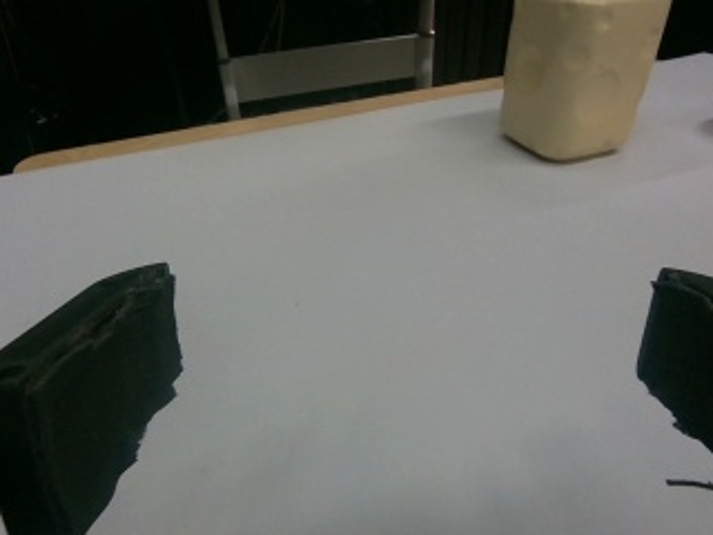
Q1. Could you estimate how far the surface at (212, 502) is from the camera?
Options: 302 millimeters | 91 millimeters | 50 millimeters | 166 millimeters
A1. 166 millimeters

Q2. Distance from the surface at (121, 424) to the surface at (277, 168)?
Options: 320 millimeters | 652 millimeters | 1325 millimeters
A2. 320 millimeters

Q3. Which of these two is further from the camera: the surface at (277, 168), the surface at (618, 493)?
Options: the surface at (277, 168) | the surface at (618, 493)
A3. the surface at (277, 168)

Q4. How distant is the surface at (437, 402) from the surface at (618, 493)?
Options: 69 millimeters | 27 millimeters | 43 millimeters
A4. 69 millimeters

Q5. nearer the camera? the surface at (660, 132) or the surface at (128, 195)
Options: the surface at (128, 195) | the surface at (660, 132)
A5. the surface at (128, 195)

Q6. Which one is closer up, the surface at (121, 424) or the surface at (437, 402)?
Options: the surface at (437, 402) | the surface at (121, 424)
A6. the surface at (121, 424)

Q7. Now find how far the surface at (660, 132) is from the surface at (212, 502).
Options: 1981 millimeters | 442 millimeters | 936 millimeters | 4193 millimeters
A7. 442 millimeters

